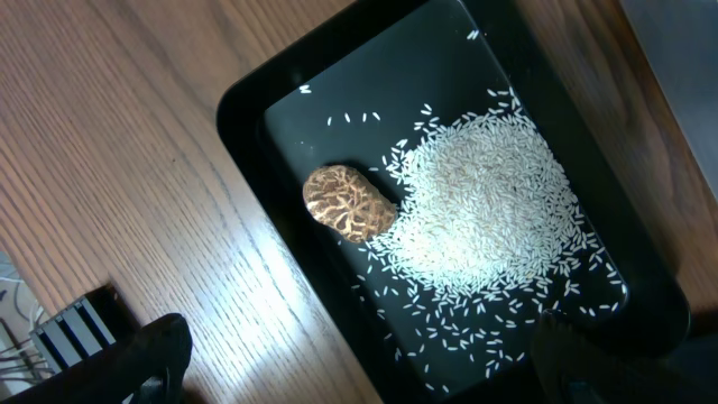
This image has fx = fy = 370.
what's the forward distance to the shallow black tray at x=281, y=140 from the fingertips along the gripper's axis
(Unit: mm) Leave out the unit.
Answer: 182
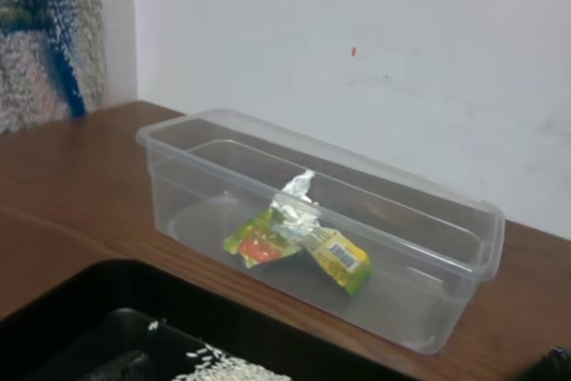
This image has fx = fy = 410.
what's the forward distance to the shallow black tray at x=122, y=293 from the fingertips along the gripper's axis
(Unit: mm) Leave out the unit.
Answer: 175
